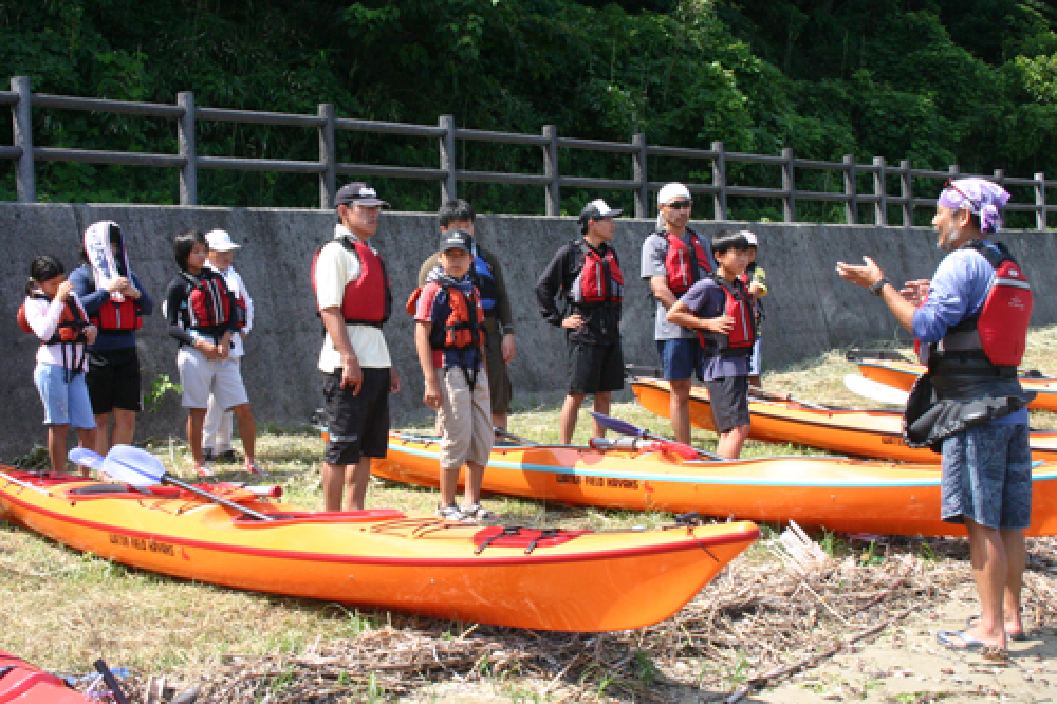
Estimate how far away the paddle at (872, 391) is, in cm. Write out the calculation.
Endpoints: (843, 379), (906, 401)
True size ≈ 37.3 cm
Apparent size = √((906 - 843)² + (401 - 379)²) = 67 px
Focal length ≈ 1040 px
Distance from the camera = focal length × true size / apparent size = 1040 × 37.3 / 67 = 579.0 cm
